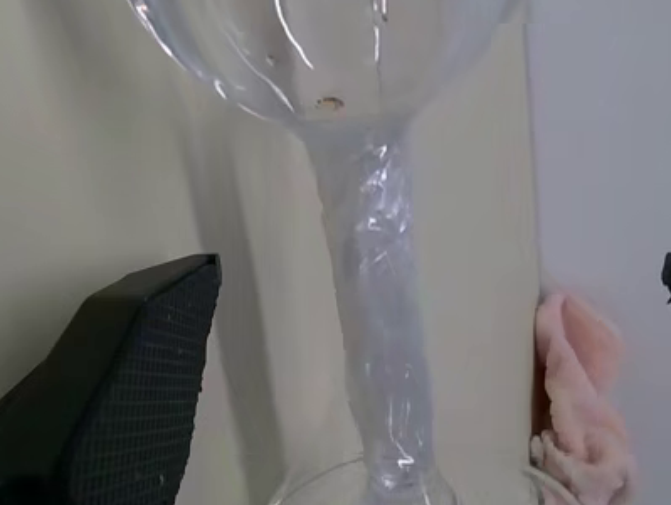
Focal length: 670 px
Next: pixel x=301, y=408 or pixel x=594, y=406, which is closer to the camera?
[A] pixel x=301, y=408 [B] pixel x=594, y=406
[A]

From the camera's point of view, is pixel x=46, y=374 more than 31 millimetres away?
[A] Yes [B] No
[A]

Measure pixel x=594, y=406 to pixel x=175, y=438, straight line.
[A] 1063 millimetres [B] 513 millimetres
[B]

